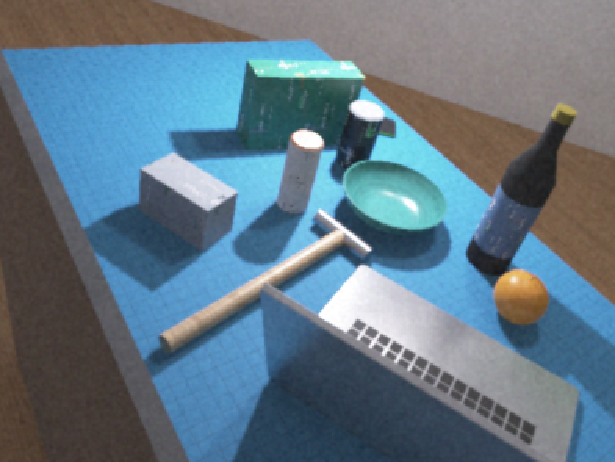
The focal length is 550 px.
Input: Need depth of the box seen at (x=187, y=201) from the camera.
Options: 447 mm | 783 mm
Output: 783 mm
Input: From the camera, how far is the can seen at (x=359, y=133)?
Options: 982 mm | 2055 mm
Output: 982 mm
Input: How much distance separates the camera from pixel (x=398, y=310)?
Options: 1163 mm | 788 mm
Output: 788 mm
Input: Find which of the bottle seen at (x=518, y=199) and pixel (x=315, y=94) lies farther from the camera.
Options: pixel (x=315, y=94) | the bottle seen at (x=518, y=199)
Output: pixel (x=315, y=94)
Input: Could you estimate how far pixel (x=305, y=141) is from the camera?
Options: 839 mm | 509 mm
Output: 839 mm
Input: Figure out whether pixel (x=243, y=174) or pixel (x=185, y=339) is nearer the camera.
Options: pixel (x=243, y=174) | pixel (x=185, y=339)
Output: pixel (x=185, y=339)
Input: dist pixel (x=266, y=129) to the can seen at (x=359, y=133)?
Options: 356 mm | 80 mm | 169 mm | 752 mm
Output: 169 mm
